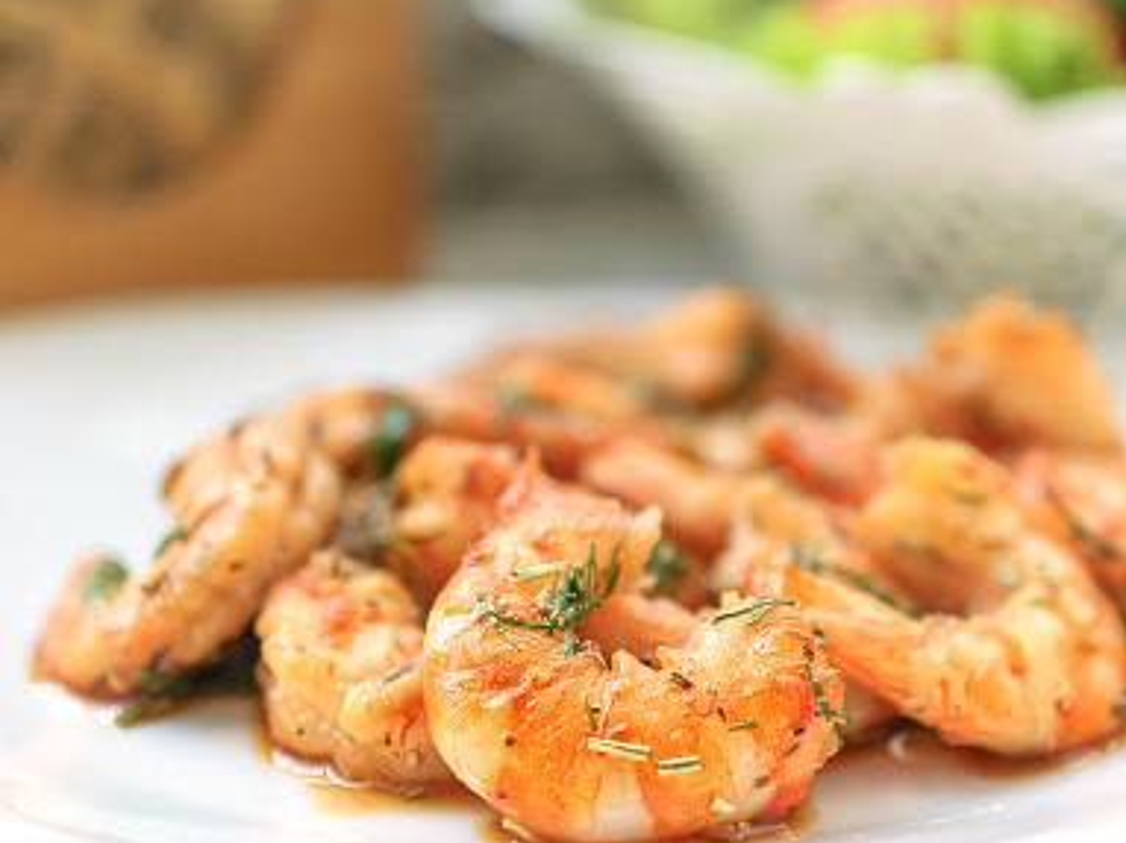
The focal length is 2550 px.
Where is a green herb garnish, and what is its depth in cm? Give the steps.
Location: (560, 597)
Endpoints: (495, 630), (621, 568)
Size in the image = √((621 - 495)² + (630 - 568)²) = 140 px
True size ≈ 1.5 cm
Distance from the camera = focal length × true size / size in the image = 2550 × 1.5 / 140 = 27.3 cm
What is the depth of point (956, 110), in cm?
38.6
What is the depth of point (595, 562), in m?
0.279
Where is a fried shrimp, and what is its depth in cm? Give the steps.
Location: (618, 706)
Endpoints: (436, 603), (809, 779)
Size in the image = √((809 - 436)² + (779 - 603)²) = 412 px
True size ≈ 4.2 cm
Distance from the camera = focal length × true size / size in the image = 2550 × 4.2 / 412 = 26.0 cm
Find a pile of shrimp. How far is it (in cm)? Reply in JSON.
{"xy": [680, 571], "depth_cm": 30.3}
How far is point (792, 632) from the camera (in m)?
0.269
